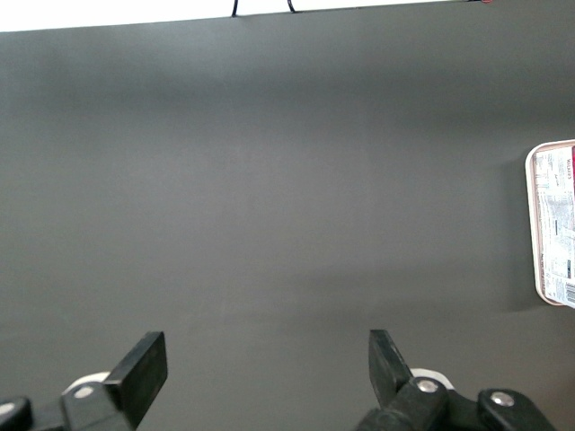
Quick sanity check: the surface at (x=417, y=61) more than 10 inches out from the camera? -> yes
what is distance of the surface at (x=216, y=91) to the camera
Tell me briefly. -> Its depth is about 22.3 inches.
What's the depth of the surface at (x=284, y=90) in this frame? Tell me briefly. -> Maybe 22.3 inches.
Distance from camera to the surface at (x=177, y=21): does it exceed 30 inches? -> no
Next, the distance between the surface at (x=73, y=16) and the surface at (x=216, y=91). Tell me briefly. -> Around 10.3 inches, point to point.
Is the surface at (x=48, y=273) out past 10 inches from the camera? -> yes
